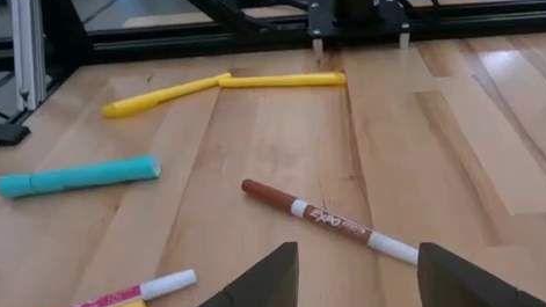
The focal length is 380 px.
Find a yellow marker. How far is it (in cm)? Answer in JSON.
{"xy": [135, 104], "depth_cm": 37.5}
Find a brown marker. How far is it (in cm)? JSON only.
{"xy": [274, 197], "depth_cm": 26.5}
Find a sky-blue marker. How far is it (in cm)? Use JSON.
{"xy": [139, 168], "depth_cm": 29.0}
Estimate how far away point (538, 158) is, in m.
0.29
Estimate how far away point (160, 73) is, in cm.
44.6
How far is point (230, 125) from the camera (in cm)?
35.1
